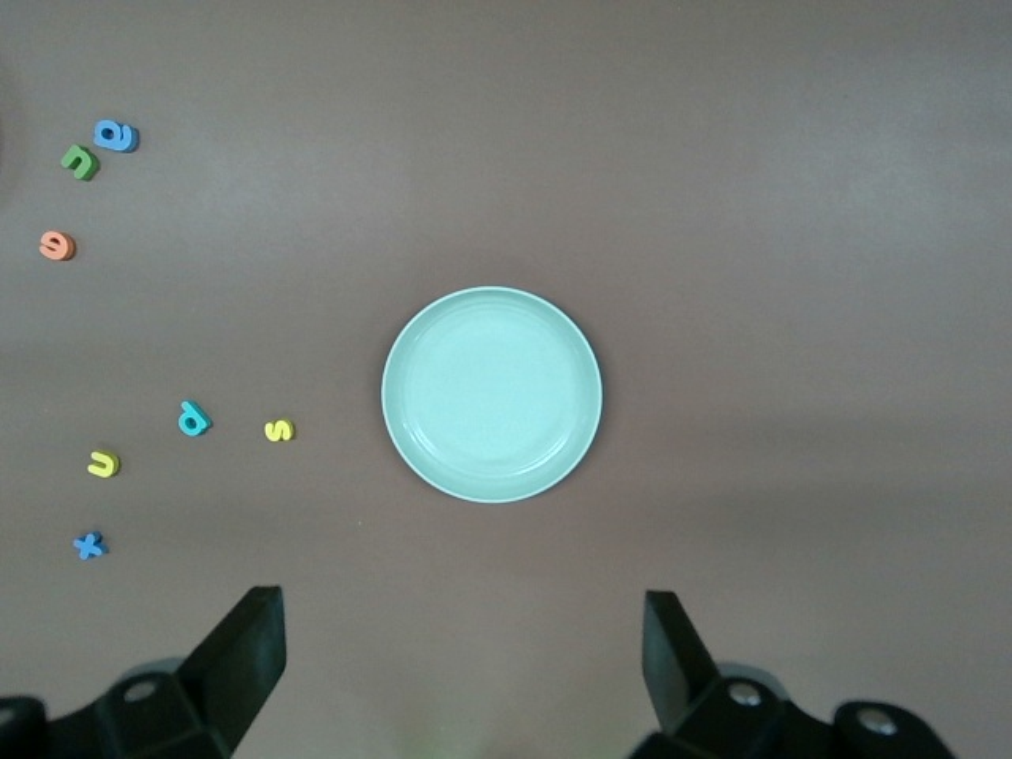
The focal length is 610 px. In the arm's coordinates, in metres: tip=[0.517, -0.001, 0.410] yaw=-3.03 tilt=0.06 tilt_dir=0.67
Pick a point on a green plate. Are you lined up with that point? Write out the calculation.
Green plate: at (492, 394)
Spot straight below the gripper: (515, 382)
Error right in the picture ≈ -0.021 m
Error up in the picture ≈ -0.012 m
Picture right, in the arm's axes = (cos(yaw), sin(yaw)) = (cos(-3.03), sin(-3.03)) = (-0.994, -0.111)
Picture up, in the arm's axes = (-sin(yaw), cos(yaw)) = (0.111, -0.994)
Move = error right · picture right + error up · picture up = -0.021 · (-0.994, -0.111) + (-0.012) · (0.111, -0.994) = (0.020, 0.014) m
Goal = tip + move = (0.517, -0.001) + (0.020, 0.014) = (0.537, 0.013) m
Distance to move = √(0.020² + 0.014²) = 0.024 m
Lined up (within 0.02 m)? 0.024 ≥ 0.02, so no
